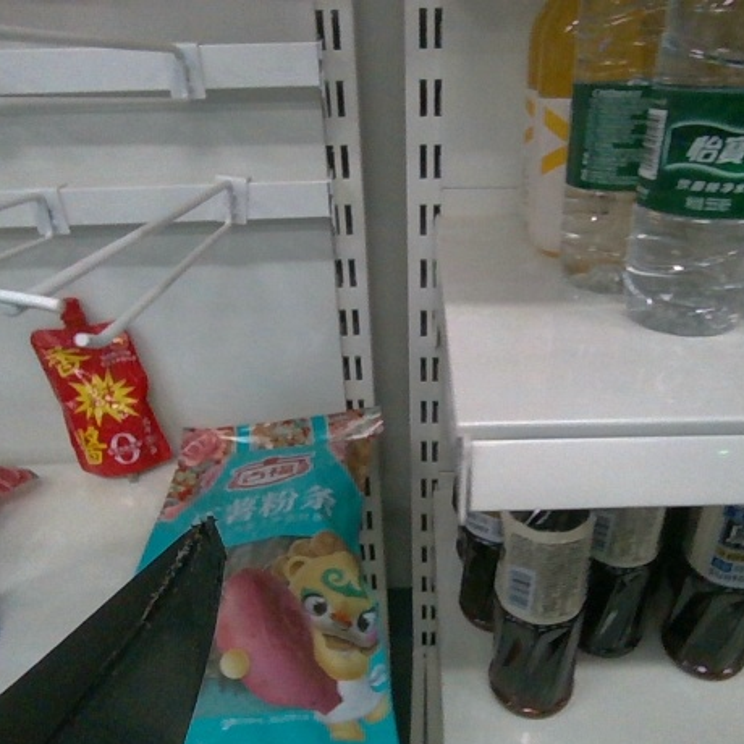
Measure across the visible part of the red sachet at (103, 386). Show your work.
Physical size ≈ 8.8 cm
Opposite edges: (60, 403), (144, 370)
Size in pixels = √((144 − 60)² + (403 − 370)²) = 90 px
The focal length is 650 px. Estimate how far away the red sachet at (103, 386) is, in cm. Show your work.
Depth = focal length × physical size / size in pixels = 650 × 8.8 / 90 = 63.6 cm
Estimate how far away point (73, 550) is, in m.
0.55
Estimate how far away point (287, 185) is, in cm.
52.2
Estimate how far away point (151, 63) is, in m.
0.47
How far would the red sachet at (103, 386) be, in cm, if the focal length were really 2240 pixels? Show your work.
Depth = focal length × physical size / size in pixels = 2240 × 8.8 / 90 = 219.0 cm
